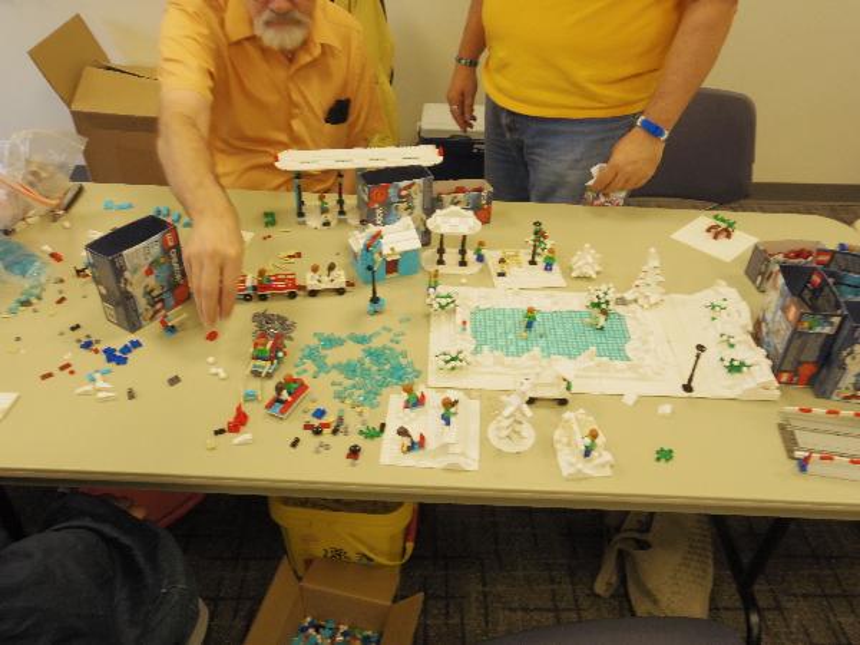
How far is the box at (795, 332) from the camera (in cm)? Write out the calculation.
Endpoints: (799, 265), (800, 386)
Real size ≈ 18.4 cm
Size in the image = √((800 − 799)² + (386 − 265)²) = 121 px
Focal length ≈ 670 px
Depth = focal length × real size / size in the image = 670 × 18.4 / 121 = 101.9 cm
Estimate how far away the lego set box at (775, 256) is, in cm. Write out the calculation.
Endpoints: (753, 284), (820, 242)
Real size ≈ 14.4 cm
Size in the image = √((820 − 753)² + (284 − 242)²) = 79 px
Depth = focal length × real size / size in the image = 670 × 14.4 / 79 = 122.1 cm
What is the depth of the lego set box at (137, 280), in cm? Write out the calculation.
Endpoints: (114, 229), (148, 324)
Real size ≈ 16.0 cm
Size in the image = √((148 − 114)² + (324 − 229)²) = 101 px
Depth = focal length × real size / size in the image = 670 × 16.0 / 101 = 106.1 cm
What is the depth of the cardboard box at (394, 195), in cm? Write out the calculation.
Endpoints: (356, 195), (432, 195)
Real size ≈ 14.0 cm
Size in the image = 432 − 356 = 76 px
Depth = focal length × real size / size in the image = 670 × 14.0 / 76 = 123.4 cm
